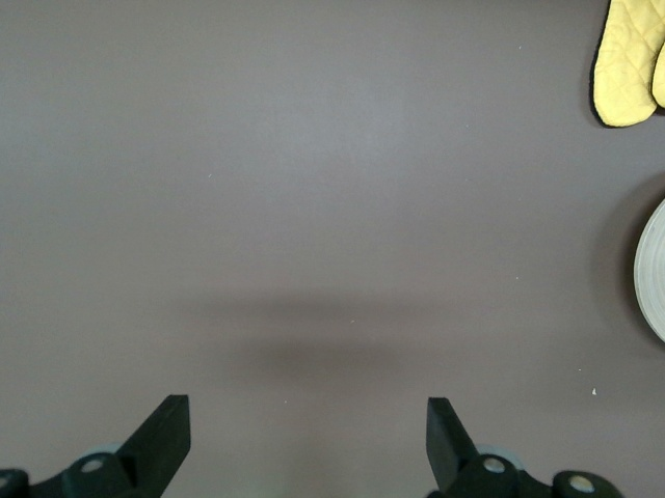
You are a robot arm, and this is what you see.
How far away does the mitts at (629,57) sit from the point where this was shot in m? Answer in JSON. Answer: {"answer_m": 0.551}
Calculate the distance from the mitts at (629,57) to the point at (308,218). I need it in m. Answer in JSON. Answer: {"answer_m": 0.496}
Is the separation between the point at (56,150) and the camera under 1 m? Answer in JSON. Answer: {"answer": true}
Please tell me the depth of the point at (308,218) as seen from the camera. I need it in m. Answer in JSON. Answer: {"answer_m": 0.578}
